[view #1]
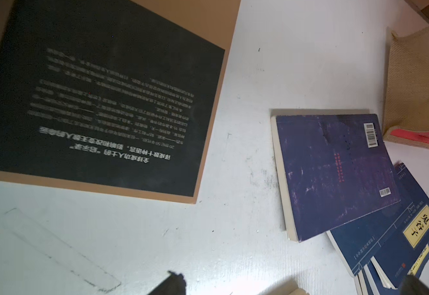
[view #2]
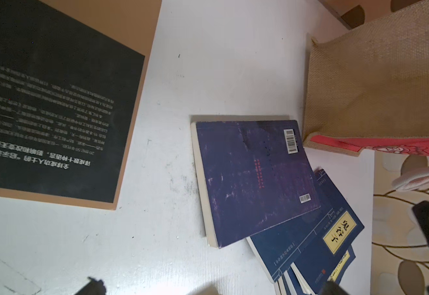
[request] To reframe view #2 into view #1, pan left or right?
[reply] left
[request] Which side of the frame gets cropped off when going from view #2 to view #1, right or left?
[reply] right
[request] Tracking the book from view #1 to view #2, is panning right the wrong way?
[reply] yes
